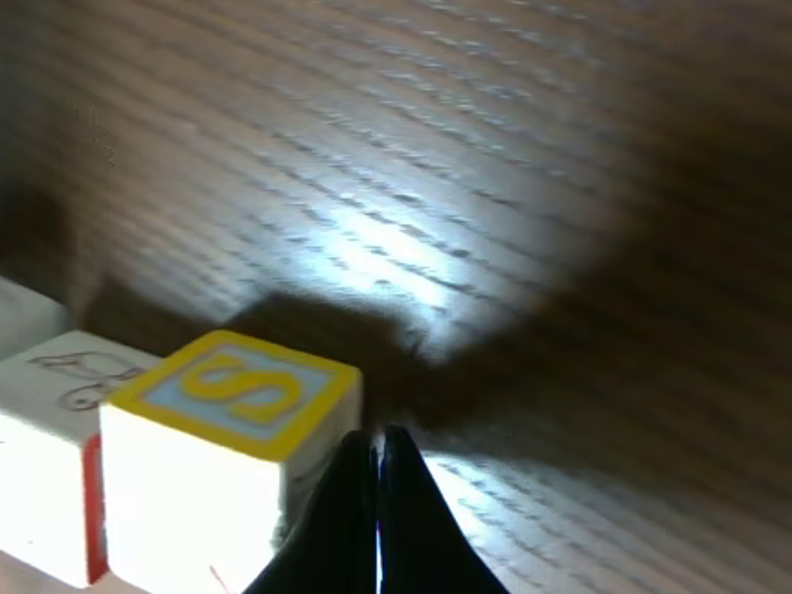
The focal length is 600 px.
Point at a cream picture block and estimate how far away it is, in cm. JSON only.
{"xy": [22, 440], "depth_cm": 9.3}
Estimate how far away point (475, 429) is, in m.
0.096
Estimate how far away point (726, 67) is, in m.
0.072
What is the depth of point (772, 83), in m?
0.071
